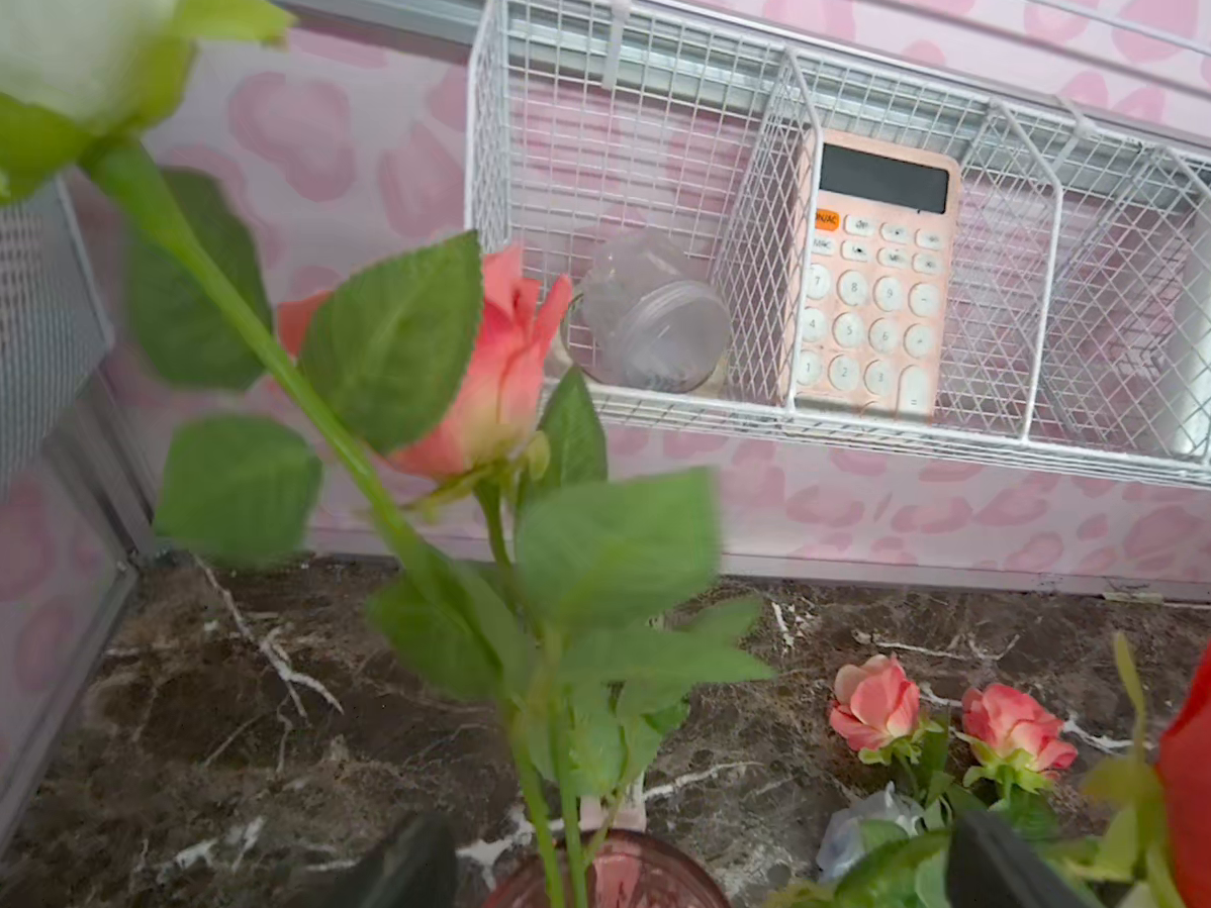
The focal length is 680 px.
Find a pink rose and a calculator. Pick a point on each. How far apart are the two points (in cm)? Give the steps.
Pink rose: at (873, 713), depth ~ 49.7 cm
Calculator: at (873, 272), depth ~ 32.2 cm
Difference across the image ~ 26.1 cm
Depth difference = 49.7 - 32.2 = 17.5 cm
Total distance = sqrt(difference across the image**2 + depth difference**2) = sqrt(26.1**2 + 17.5**2) = 31.4 cm
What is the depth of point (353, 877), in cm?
7.9
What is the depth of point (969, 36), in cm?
34.5
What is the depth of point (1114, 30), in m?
0.353
